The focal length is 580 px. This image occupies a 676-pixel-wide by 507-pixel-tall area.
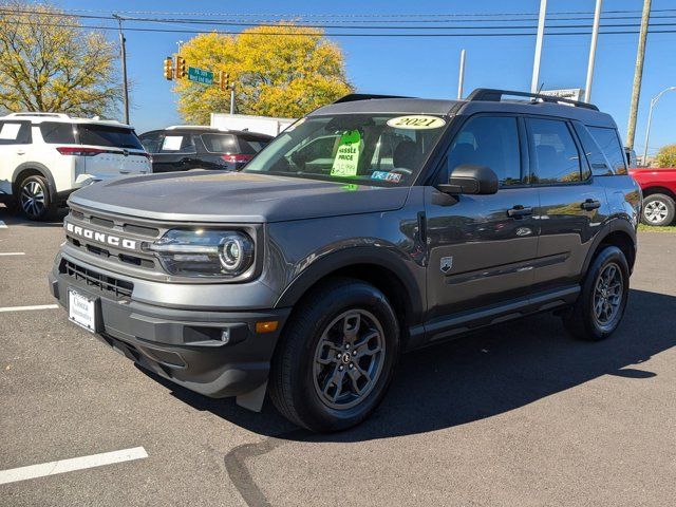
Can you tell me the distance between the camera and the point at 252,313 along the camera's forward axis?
8.60 feet

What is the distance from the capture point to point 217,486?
258cm

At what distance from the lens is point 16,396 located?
10.9 ft

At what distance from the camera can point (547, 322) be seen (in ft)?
18.4

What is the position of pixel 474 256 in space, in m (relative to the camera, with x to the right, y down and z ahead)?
(0.85, 0.02, 3.59)

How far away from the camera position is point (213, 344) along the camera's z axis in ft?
8.50

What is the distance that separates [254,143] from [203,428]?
1018cm

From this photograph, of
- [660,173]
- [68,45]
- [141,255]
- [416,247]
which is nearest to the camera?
[141,255]

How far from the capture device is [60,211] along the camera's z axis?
11.1m

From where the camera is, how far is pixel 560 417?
3465 millimetres

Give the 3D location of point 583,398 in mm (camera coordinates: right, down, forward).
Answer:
(1605, 949, 3764)

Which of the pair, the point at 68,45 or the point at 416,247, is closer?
the point at 416,247

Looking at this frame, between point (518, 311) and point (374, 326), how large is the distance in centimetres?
139

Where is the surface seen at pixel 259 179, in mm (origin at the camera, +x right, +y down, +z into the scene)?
(-500, -473, 3660)

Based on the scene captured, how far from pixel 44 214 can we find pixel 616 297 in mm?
9180

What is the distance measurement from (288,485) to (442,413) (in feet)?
3.85

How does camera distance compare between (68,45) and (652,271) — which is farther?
(68,45)

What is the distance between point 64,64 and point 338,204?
31020 millimetres

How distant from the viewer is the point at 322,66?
40.8 m

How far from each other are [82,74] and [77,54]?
1001 mm

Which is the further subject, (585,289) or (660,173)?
(660,173)

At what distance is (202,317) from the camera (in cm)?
257

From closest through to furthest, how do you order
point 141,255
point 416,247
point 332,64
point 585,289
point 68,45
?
point 141,255
point 416,247
point 585,289
point 68,45
point 332,64
